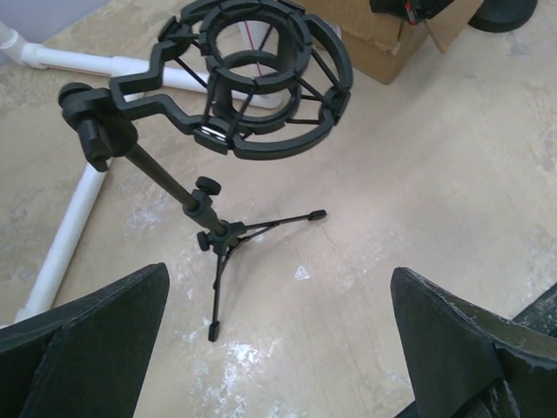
Measured from the camera, is the spot at pixel x=83, y=108 farther than the spot at pixel x=392, y=23? Answer in JSON.
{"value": false}
Measured from the camera, is the spot at pixel x=190, y=130 farther than the spot at pixel x=546, y=169? Answer in JSON.
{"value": false}
At what distance from the camera does the spot at pixel x=401, y=116 appear? (in cm) Answer in JSON.
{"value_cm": 48.2}
What's the depth to the spot at pixel x=298, y=198? (in cm) Answer in JSON.
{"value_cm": 46.8}
From this vantage point, how far off is the spot at pixel x=377, y=211? (in cm) Answer in JSON.
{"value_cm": 45.0}
